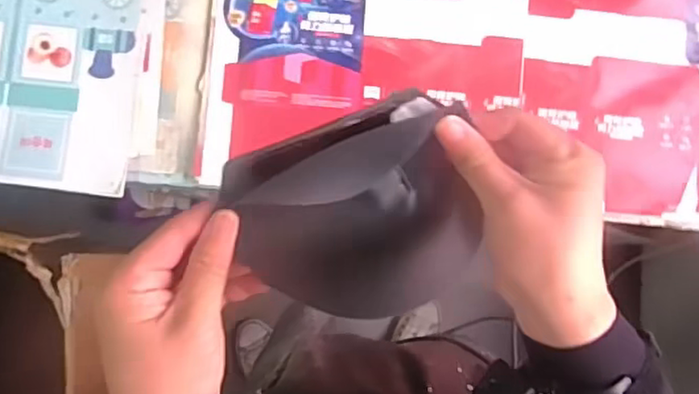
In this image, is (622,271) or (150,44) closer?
(150,44)

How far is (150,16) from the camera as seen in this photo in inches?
31.62

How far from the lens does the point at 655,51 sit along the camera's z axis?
0.827 m

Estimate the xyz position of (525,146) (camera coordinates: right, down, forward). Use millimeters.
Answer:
(100, -29, 359)

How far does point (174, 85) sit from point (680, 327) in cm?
140.7

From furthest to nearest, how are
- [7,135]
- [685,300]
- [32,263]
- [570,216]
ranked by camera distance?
[685,300] → [32,263] → [7,135] → [570,216]

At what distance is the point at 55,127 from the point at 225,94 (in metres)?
0.207

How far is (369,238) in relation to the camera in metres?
0.360

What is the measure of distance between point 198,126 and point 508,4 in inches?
16.73

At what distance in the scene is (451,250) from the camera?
35.7cm

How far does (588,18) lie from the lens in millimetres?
824

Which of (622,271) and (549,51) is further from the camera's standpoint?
(622,271)

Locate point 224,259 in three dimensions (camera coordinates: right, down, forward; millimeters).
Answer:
(-69, 35, 354)

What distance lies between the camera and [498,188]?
0.347 meters

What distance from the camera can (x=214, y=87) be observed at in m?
0.795

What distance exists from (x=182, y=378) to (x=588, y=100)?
659 mm

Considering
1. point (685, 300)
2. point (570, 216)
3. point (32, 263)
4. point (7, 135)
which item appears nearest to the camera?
point (570, 216)

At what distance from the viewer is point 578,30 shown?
0.823 meters

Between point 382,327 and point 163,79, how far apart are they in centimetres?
96.4

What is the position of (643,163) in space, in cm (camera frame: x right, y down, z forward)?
(38.1, -4.3, 81.5)

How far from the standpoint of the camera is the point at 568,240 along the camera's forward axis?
1.090 ft

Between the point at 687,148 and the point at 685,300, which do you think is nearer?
the point at 687,148

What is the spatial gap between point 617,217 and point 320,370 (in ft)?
1.533
